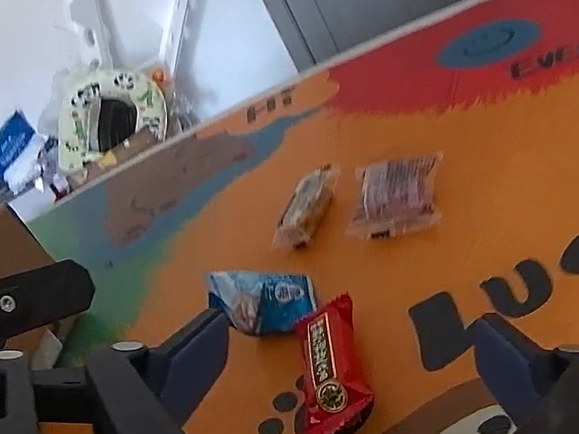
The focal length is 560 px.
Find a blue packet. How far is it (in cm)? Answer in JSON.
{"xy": [257, 302], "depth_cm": 25.6}
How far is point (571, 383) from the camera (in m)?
0.08
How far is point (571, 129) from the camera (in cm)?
30.8
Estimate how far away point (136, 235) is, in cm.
43.5
